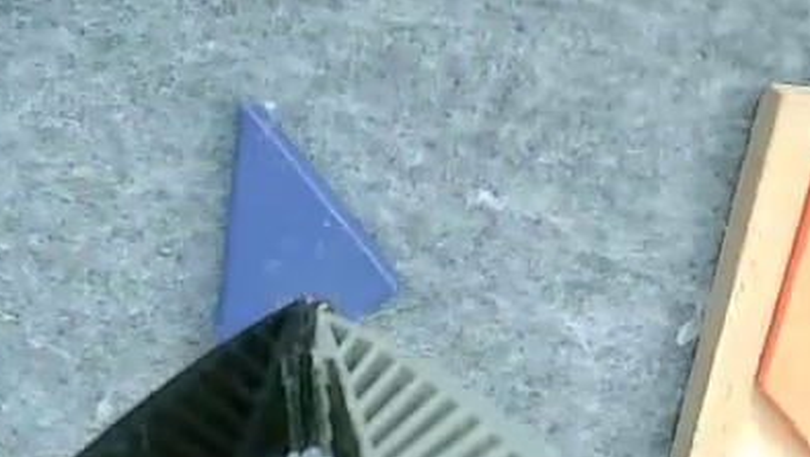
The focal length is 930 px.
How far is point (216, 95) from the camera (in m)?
0.170
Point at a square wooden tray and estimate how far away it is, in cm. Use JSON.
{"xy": [714, 359], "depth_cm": 17.9}
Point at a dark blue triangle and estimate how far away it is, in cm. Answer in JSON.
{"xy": [286, 229], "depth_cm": 17.6}
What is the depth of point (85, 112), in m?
0.170
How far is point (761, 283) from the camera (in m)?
0.173
